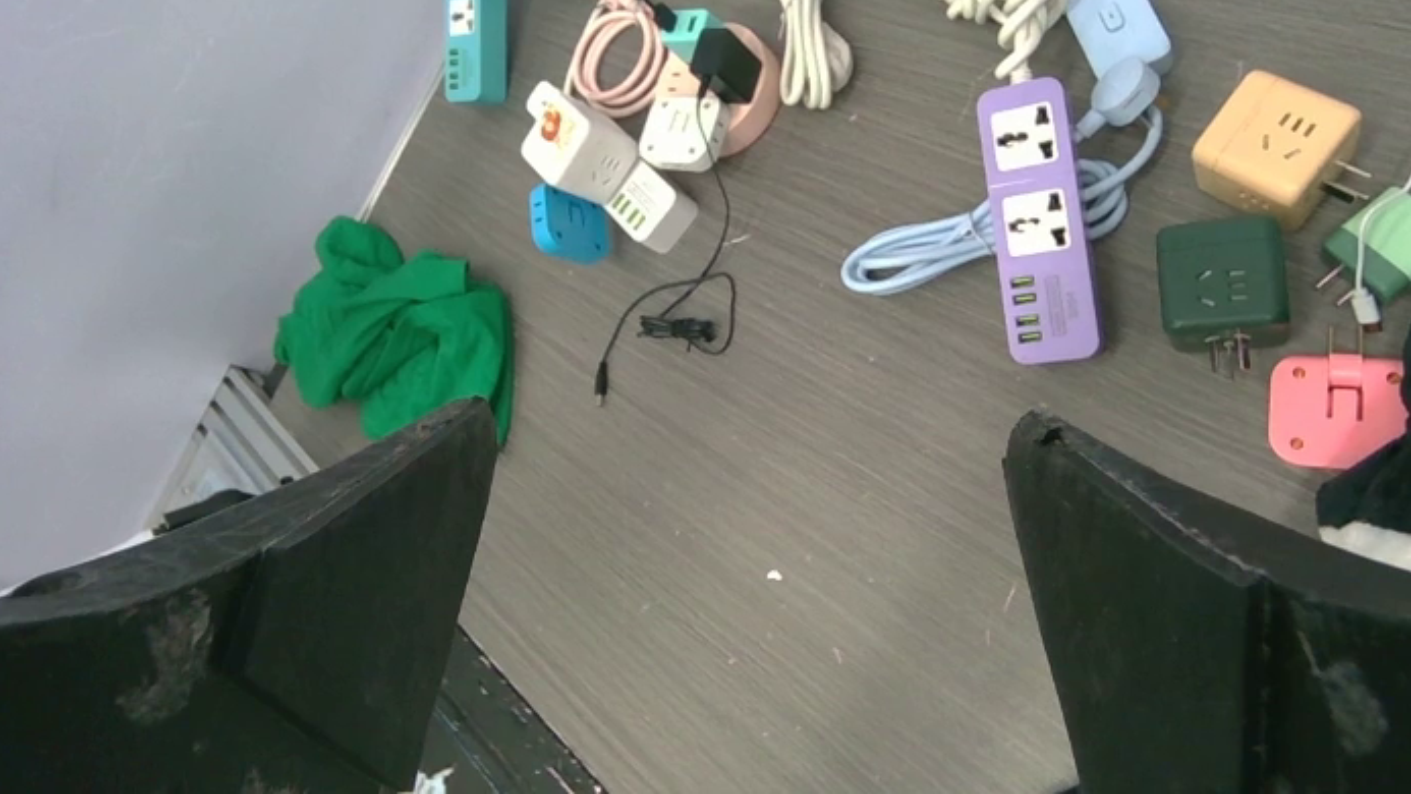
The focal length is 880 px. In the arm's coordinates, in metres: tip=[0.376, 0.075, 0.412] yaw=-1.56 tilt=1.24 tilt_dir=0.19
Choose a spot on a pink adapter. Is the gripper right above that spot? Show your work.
Pink adapter: pixel (1336, 408)
Spot straight below the gripper: (1090, 554)
Offset right in the picture ≈ 0.127 m
Offset up in the picture ≈ 0.065 m
Picture right, in the arm's axes = (cos(yaw), sin(yaw)) = (cos(-1.56), sin(-1.56)) = (0.011, -1.000)
Picture up, in the arm's axes = (-sin(yaw), cos(yaw)) = (1.000, 0.011)
Move = offset right · picture right + offset up · picture up = 0.127 · (0.011, -1.000) + 0.065 · (1.000, 0.011) = (0.066, -0.126) m
Goal = tip + move = (0.376, 0.075) + (0.066, -0.126) = (0.442, -0.051) m
Distance to move = √(0.066² + (-0.126)²) = 0.142 m
Lined up (within 0.02 m)? 0.142 ≥ 0.02, so no
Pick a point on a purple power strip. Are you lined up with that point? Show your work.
Purple power strip: pixel (1025, 133)
Spot straight below the gripper: (1090, 554)
Offset right in the picture ≈ 0.000 m
Offset up in the picture ≈ 0.226 m
Picture right, in the arm's axes = (cos(yaw), sin(yaw)) = (cos(-1.56), sin(-1.56)) = (0.011, -1.000)
Picture up, in the arm's axes = (-sin(yaw), cos(yaw)) = (1.000, 0.011)
Move = offset right · picture right + offset up · picture up = 0.000 · (0.011, -1.000) + 0.226 · (1.000, 0.011) = (0.226, 0.002) m
Goal = tip + move = (0.376, 0.075) + (0.226, 0.002) = (0.602, 0.077) m
Distance to move = √(0.226² + 0.002²) = 0.226 m
Lined up (within 0.02 m)? 0.226 ≥ 0.02, so no
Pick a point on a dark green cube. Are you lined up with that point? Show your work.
Dark green cube: pixel (1222, 255)
Spot straight below the gripper: (1090, 554)
Offset right in the picture ≈ 0.087 m
Offset up in the picture ≈ 0.138 m
Picture right, in the arm's axes = (cos(yaw), sin(yaw)) = (cos(-1.56), sin(-1.56)) = (0.011, -1.000)
Picture up, in the arm's axes = (-sin(yaw), cos(yaw)) = (1.000, 0.011)
Move = offset right · picture right + offset up · picture up = 0.087 · (0.011, -1.000) + 0.138 · (1.000, 0.011) = (0.139, -0.085) m
Goal = tip + move = (0.376, 0.075) + (0.139, -0.085) = (0.515, -0.010) m
Distance to move = √(0.139² + (-0.085)²) = 0.163 m
Lined up (within 0.02 m)? 0.163 ≥ 0.02, so no
